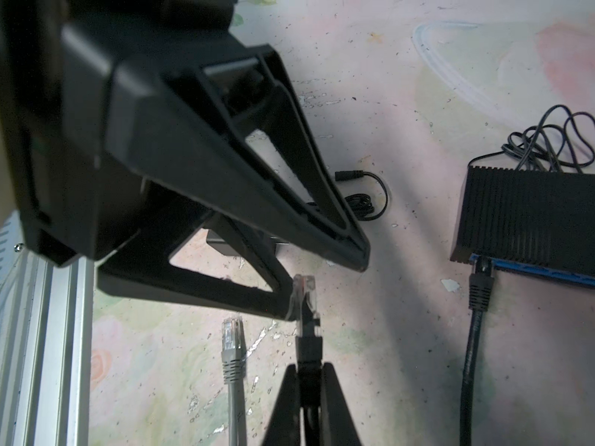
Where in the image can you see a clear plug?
(232,348)

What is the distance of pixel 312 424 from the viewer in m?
0.079

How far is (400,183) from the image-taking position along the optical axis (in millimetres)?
229

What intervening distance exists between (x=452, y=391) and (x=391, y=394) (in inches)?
1.57

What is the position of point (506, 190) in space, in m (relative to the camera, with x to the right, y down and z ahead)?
(0.151, -0.022, 0.176)

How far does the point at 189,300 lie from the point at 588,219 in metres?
0.235

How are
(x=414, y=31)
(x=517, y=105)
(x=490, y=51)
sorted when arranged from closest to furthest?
(x=517, y=105)
(x=490, y=51)
(x=414, y=31)

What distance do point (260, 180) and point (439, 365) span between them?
181mm

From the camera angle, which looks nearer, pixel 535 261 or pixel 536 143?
pixel 535 261

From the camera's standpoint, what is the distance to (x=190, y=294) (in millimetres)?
97

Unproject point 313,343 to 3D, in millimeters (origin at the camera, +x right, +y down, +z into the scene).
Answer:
(6, 41, 90)

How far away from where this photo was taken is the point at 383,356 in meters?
0.177

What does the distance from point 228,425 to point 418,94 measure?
33.2 cm

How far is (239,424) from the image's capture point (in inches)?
7.02

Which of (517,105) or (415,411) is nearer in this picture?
(415,411)

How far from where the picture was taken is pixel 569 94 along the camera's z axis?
0.231m

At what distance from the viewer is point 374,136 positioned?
0.841 ft

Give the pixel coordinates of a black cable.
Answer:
(309, 346)

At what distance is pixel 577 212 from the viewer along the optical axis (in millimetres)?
156
